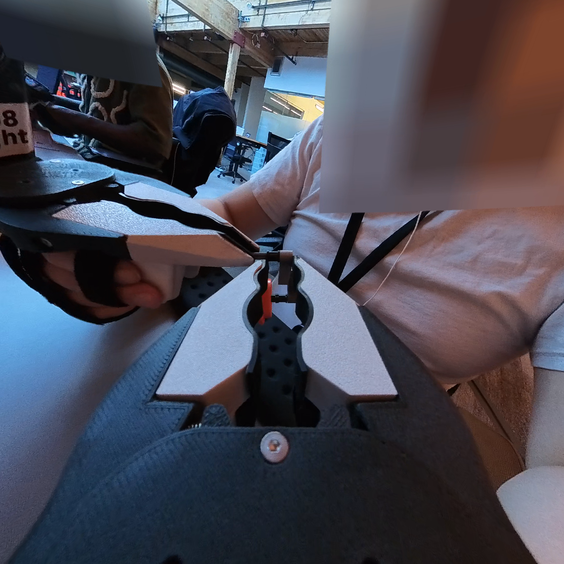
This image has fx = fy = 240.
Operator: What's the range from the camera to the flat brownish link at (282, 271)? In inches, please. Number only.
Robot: 5.7
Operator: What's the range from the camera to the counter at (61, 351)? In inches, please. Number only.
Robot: 7.8
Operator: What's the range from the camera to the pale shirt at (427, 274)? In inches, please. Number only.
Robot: 10.1
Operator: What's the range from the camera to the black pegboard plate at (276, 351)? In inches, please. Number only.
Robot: 9.7
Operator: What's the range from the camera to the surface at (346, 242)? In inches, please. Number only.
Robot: 11.5
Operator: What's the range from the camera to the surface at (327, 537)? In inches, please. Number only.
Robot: 1.5
